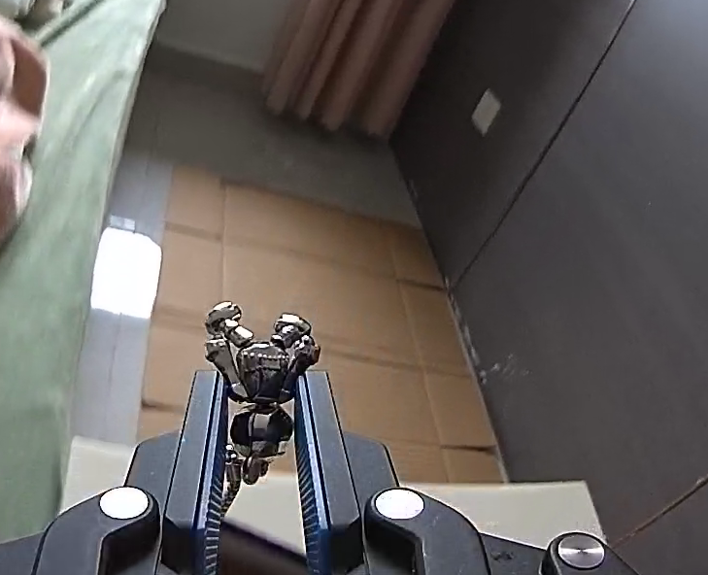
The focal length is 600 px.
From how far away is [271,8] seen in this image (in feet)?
5.127

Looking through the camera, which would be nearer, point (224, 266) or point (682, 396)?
point (682, 396)

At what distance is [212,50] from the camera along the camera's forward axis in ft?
5.332

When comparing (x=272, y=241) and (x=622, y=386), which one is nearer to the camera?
(x=622, y=386)

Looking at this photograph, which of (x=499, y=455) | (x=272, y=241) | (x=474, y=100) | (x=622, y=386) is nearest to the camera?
(x=622, y=386)

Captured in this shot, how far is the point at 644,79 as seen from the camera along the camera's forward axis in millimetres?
948

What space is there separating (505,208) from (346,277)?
0.385 metres

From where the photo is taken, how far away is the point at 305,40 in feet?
4.886

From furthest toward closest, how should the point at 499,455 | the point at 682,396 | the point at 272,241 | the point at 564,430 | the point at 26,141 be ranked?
the point at 272,241
the point at 499,455
the point at 564,430
the point at 682,396
the point at 26,141

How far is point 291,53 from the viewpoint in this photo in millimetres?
1517

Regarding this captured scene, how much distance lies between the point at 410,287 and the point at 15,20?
1.024 metres

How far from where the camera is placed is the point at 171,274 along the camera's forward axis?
110.2 cm

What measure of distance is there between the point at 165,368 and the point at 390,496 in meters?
0.927

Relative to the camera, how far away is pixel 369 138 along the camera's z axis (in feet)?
6.128

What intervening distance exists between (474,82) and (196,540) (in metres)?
1.565

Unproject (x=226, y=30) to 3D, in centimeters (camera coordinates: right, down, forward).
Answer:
(-35.4, -74.3, 158.9)

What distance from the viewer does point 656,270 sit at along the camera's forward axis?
881 millimetres

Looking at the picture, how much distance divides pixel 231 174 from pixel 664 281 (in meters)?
1.010

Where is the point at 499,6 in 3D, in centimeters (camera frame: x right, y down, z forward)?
(40.5, -71.8, 141.3)

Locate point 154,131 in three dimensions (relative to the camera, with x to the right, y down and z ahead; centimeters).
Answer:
(-49.6, -39.1, 140.7)

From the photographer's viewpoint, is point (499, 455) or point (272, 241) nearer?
point (499, 455)

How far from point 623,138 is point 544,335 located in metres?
0.391

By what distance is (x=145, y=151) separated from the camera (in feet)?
4.373
